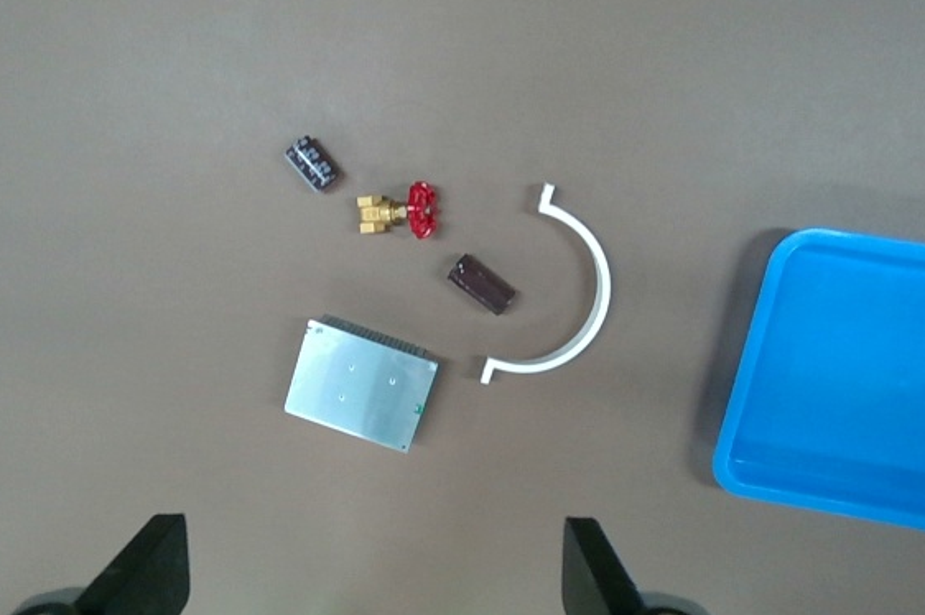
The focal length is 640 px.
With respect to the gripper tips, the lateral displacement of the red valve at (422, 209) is 16 mm to the right.
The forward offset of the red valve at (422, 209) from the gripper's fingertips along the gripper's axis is 417 mm.
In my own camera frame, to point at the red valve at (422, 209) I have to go up.
